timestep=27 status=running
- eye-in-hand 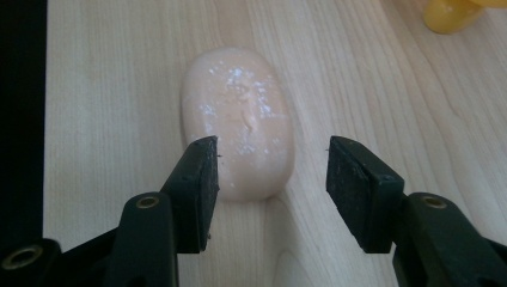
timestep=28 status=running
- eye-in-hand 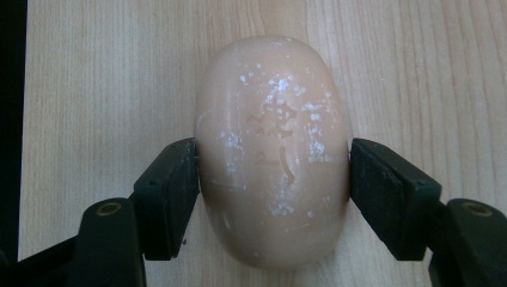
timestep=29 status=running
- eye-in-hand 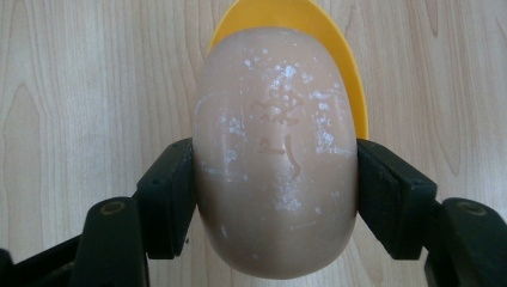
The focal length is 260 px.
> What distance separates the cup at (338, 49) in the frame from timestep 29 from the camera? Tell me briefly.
4.7 inches.
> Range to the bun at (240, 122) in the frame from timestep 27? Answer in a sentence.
It's 5.2 inches away.
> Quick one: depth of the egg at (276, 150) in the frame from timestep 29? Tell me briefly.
Roughly 3.0 inches.
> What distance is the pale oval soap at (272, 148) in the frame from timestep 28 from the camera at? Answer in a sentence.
Its depth is about 3.1 inches.
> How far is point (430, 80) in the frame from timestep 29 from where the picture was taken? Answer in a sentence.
I'd estimate 6.8 inches.
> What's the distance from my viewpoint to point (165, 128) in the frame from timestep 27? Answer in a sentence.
It's roughly 6.1 inches from the lens.
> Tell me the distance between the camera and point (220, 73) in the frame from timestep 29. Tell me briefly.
3.3 inches from the camera.
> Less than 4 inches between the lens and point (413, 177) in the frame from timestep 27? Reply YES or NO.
NO
